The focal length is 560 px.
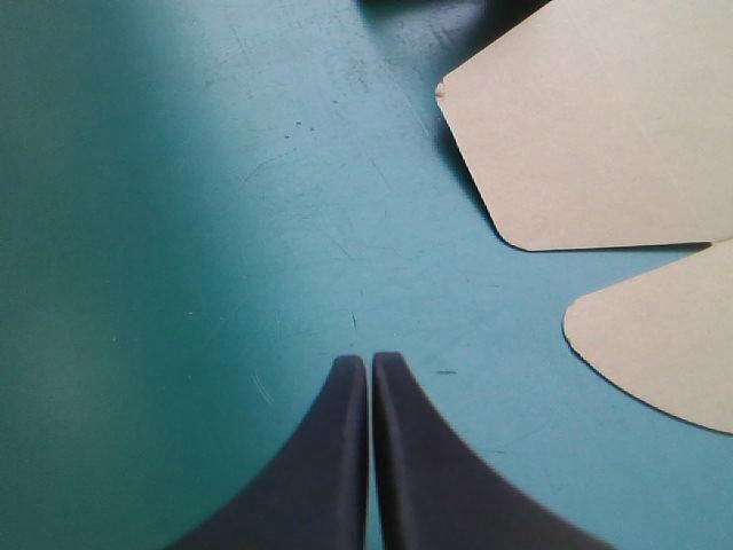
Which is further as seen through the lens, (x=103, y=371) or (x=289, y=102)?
(x=289, y=102)

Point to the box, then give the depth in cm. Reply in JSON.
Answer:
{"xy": [596, 127], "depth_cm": 29.8}

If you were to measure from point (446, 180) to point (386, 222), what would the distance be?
1.81 inches

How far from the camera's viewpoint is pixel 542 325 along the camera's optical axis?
0.277 m

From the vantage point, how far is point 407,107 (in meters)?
0.370

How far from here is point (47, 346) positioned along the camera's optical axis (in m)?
0.289

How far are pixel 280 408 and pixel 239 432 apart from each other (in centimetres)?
2.0

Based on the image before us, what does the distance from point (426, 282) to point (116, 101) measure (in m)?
0.255

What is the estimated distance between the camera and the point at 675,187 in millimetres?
294

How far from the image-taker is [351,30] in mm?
420

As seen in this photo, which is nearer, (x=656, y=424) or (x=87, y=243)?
(x=656, y=424)

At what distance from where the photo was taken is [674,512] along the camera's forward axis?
228mm

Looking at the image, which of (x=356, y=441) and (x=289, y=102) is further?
(x=289, y=102)

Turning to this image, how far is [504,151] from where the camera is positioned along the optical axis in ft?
1.047

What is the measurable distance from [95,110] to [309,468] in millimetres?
379

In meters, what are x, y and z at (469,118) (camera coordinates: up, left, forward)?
(0.075, -0.063, 0.333)

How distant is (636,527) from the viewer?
226 millimetres

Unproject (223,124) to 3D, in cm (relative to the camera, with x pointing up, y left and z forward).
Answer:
(8.1, 9.1, 37.3)
